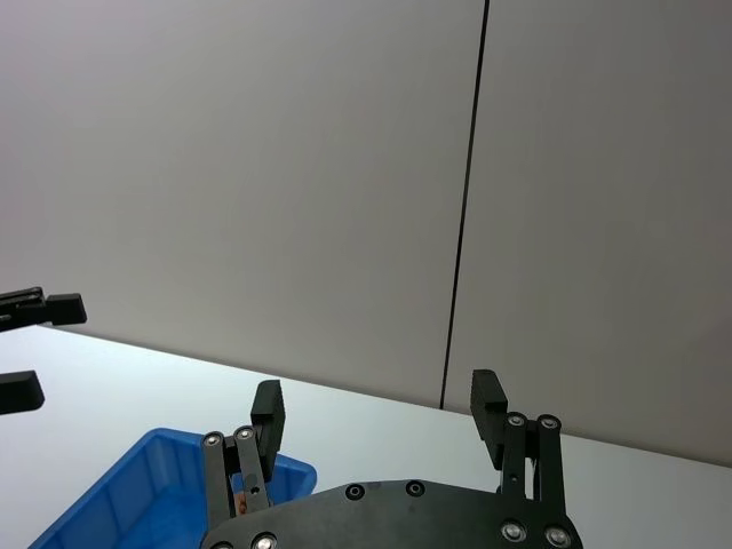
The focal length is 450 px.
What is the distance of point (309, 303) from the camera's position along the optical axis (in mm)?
587

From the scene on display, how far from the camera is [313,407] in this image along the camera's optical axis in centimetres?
57.9

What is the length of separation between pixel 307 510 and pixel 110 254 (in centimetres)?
65.9

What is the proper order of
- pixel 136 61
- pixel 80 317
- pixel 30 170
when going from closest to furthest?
1. pixel 80 317
2. pixel 136 61
3. pixel 30 170

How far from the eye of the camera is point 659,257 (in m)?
0.446

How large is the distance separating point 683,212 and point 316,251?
0.387 m

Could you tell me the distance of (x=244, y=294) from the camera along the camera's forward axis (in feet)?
2.002

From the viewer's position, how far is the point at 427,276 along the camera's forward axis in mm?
527

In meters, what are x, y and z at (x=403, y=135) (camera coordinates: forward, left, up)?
(0.476, -0.042, 0.148)

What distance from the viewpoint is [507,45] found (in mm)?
418

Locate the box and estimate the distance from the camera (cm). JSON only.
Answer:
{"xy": [150, 493], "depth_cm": 43.0}

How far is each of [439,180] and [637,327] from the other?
0.264 meters

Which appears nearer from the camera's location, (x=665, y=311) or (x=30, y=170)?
(x=665, y=311)

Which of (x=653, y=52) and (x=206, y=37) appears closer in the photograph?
(x=653, y=52)

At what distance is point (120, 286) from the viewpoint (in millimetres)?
666

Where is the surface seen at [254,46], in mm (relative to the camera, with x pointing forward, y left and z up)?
(485, 118, 248)

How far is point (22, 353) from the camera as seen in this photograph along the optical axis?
65.9 centimetres

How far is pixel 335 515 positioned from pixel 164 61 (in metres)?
0.565
